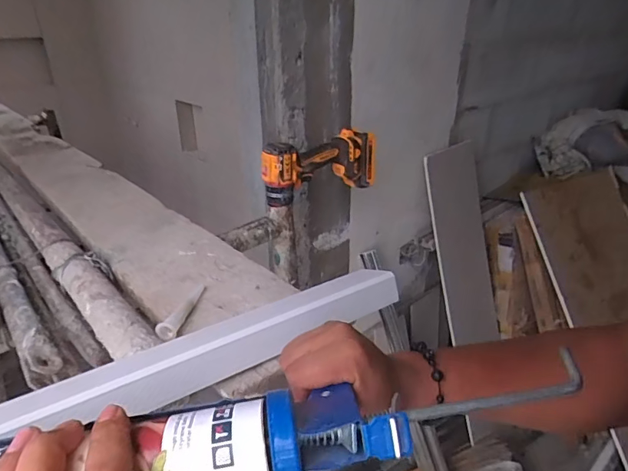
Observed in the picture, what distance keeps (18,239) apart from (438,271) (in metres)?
1.384

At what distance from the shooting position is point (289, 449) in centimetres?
23.6

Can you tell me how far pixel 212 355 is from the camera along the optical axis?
38.5 cm

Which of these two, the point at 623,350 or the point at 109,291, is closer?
the point at 623,350

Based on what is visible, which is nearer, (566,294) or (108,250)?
(108,250)

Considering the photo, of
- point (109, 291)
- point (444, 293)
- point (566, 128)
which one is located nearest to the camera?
point (109, 291)

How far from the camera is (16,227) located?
765mm

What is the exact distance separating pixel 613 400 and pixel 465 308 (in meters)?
1.410

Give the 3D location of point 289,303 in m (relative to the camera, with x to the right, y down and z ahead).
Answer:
(-0.027, 0.075, 0.470)

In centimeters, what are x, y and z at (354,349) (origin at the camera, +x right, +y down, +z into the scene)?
(2.9, 8.2, 30.9)

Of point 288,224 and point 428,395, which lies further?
point 288,224

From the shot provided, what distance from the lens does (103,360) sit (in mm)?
480

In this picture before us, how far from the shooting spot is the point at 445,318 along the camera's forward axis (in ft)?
5.554

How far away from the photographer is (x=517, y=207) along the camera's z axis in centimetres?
176.1

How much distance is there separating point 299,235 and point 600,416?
79.2cm

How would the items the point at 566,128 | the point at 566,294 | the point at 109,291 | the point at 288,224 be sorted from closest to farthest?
the point at 109,291 < the point at 288,224 < the point at 566,294 < the point at 566,128

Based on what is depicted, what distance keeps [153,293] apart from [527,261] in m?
1.470

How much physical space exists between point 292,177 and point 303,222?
0.948ft

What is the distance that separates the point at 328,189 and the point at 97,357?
2.445ft

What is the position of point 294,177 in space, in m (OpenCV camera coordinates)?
(-0.037, -0.111, 0.817)

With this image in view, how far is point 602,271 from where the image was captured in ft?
5.152

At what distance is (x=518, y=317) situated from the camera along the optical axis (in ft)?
5.592

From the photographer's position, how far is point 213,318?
0.483 meters
